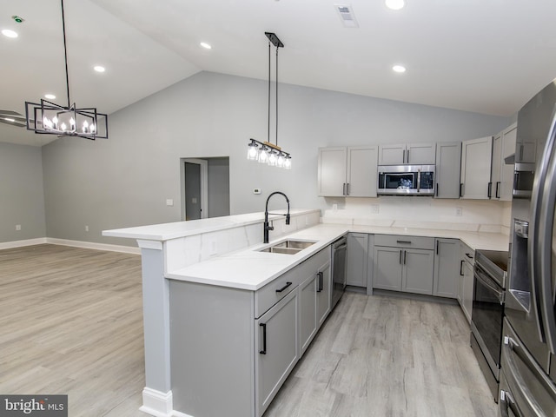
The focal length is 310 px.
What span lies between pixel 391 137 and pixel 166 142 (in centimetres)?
428

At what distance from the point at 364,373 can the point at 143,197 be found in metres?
5.58

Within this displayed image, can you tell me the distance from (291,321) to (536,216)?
1.68 m

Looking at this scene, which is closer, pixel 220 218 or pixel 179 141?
pixel 220 218

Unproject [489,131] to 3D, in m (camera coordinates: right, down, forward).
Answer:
(2.76, -1.00, 3.97)

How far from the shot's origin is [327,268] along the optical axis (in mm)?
3158

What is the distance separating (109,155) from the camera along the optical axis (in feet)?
22.0

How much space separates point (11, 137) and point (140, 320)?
632cm

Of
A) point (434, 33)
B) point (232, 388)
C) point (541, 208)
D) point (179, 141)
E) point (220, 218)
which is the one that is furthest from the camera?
point (179, 141)

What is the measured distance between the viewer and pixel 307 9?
238cm

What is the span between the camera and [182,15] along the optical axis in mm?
3350

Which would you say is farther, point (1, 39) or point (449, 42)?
point (1, 39)

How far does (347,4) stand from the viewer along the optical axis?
2.12m

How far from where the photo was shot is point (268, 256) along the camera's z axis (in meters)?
2.40

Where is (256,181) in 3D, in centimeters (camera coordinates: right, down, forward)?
(-38, -49, 547)

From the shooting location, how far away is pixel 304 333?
2484 mm

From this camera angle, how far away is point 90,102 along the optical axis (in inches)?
232

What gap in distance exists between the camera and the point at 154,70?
5.38 meters

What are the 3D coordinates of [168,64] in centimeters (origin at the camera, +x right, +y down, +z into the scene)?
(-190, -249, 528)

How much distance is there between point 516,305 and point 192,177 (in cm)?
641

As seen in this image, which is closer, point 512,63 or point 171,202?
point 512,63

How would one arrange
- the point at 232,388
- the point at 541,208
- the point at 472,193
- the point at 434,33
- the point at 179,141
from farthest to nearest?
the point at 179,141, the point at 472,193, the point at 434,33, the point at 232,388, the point at 541,208

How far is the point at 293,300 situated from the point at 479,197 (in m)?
2.78
